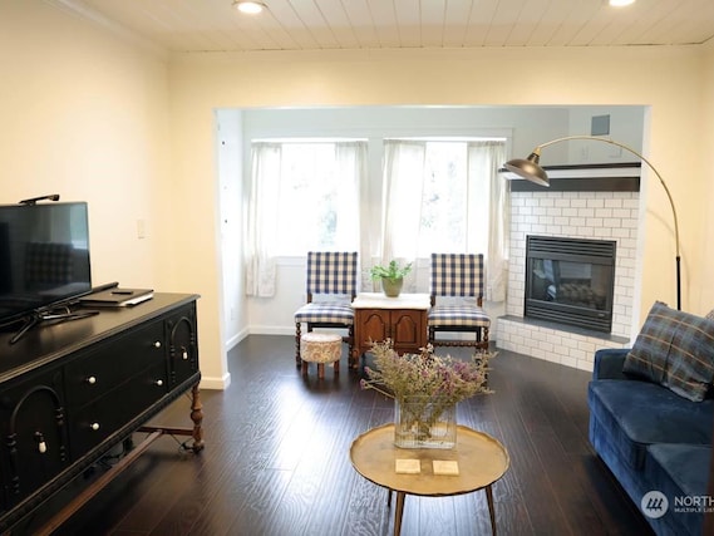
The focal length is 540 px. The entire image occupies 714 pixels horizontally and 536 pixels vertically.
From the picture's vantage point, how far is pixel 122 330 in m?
2.41

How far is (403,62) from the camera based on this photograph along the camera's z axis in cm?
384

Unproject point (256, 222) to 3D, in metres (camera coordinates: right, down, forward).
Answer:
(-1.06, -0.48, 5.75)

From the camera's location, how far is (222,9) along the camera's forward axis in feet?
9.98

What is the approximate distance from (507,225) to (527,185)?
466 mm

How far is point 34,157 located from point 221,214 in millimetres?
1957

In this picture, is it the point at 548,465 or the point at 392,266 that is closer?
the point at 548,465

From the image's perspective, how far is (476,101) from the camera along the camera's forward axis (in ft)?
12.5

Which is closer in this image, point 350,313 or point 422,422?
point 422,422

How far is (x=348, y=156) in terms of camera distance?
562 cm

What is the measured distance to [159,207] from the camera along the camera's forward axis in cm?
403

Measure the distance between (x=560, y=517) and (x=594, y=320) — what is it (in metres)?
2.74

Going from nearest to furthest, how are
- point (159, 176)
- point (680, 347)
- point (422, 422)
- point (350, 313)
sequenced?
point (422, 422) → point (680, 347) → point (159, 176) → point (350, 313)

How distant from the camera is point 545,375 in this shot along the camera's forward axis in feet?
14.9

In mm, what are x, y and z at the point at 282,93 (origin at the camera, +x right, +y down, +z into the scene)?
(-538, -1272, 3940)

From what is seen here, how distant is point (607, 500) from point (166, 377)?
233cm

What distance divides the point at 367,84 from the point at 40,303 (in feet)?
8.39

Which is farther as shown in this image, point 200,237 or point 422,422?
point 200,237

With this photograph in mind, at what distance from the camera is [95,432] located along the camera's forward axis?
2.23 metres

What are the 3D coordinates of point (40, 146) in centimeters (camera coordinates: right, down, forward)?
(-160, -62, 277)

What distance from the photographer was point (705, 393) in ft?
8.67

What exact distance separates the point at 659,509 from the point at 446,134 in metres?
4.01

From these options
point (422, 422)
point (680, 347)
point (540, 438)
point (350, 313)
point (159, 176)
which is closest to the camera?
point (422, 422)
